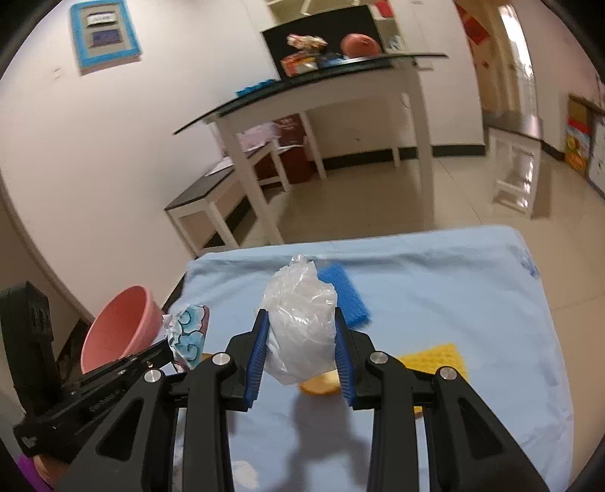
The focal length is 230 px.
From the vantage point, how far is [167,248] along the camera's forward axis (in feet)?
3.474

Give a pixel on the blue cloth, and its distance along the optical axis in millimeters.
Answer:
[435,295], 215 millimeters

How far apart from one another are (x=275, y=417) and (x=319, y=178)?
181.4cm

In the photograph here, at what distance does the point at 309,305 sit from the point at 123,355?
307 mm

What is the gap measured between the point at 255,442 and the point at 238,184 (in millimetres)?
1742

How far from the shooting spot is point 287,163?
174.1cm

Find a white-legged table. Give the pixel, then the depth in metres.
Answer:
(340,72), 0.468 metres

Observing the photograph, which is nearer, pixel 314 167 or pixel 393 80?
pixel 393 80

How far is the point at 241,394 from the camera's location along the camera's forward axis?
0.063 metres

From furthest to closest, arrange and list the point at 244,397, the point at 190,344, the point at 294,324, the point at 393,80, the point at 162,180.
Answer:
1. the point at 162,180
2. the point at 393,80
3. the point at 190,344
4. the point at 294,324
5. the point at 244,397

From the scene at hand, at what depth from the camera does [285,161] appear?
5.654ft

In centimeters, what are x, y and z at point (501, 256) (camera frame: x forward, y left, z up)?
(20.1, -23.7, 0.0)

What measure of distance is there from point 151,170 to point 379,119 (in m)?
1.576

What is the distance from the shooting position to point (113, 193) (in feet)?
2.471

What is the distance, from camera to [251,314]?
0.937 feet

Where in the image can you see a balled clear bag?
(301,329)

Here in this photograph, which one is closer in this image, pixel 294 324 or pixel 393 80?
pixel 294 324

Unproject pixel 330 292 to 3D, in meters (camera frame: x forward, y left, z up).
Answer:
(0.124, -0.016, -0.019)

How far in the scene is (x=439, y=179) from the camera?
1.294m

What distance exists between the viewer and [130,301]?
38.9 cm

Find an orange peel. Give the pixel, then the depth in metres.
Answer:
[321,384], 0.176 metres
